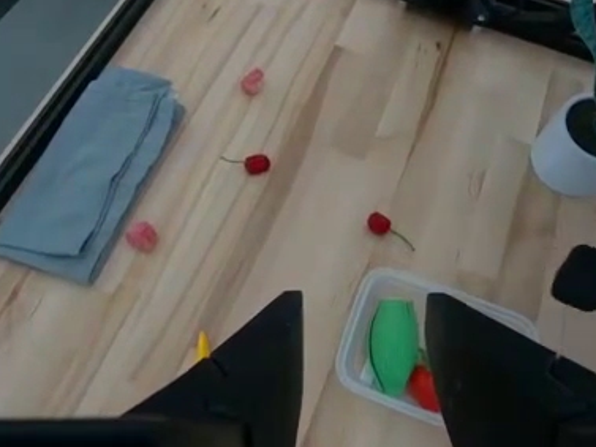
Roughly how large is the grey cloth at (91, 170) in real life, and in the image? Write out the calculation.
Real size ~ 25.1 cm
Edges: (38, 269), (143, 74)
Apparent size = sqrt((143 - 38)**2 + (269 - 74)**2) = 221 px
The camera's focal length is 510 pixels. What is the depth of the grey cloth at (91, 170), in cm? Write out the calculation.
Distance = focal length * real size / apparent size = 510 * 25.1 / 221 = 57.9 cm
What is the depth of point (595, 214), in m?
0.60
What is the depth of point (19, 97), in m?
1.61
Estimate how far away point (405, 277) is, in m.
0.50
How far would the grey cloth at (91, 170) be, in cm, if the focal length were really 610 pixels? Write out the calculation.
Distance = focal length * real size / apparent size = 610 * 25.1 / 221 = 69.3 cm
